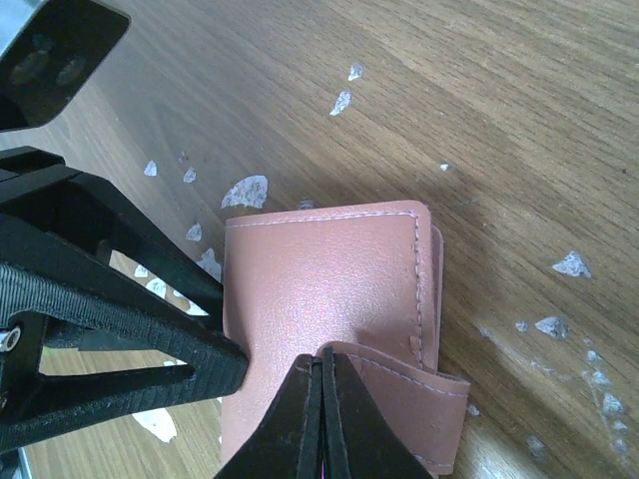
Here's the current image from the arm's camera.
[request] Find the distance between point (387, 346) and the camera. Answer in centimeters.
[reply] About 9.6 centimeters.
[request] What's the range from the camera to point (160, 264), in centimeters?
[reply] That's 13.9 centimeters.
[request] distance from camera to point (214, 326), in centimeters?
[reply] Estimated at 14.4 centimeters.
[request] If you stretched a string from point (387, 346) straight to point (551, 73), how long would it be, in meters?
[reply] ~0.079 meters
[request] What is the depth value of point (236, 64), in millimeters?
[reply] Depth: 165 millimeters.
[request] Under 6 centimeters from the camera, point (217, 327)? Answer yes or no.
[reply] no
